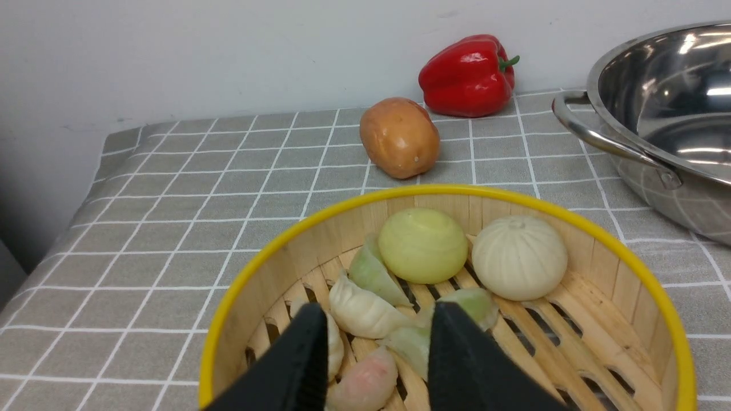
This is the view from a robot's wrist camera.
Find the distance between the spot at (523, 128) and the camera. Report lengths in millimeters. 480
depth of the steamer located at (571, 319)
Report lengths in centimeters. 29.1
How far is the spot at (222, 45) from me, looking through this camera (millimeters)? 538
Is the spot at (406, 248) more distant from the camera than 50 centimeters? Nope.
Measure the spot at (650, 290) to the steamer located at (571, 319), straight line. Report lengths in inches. 1.8
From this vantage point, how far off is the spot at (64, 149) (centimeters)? 63.2
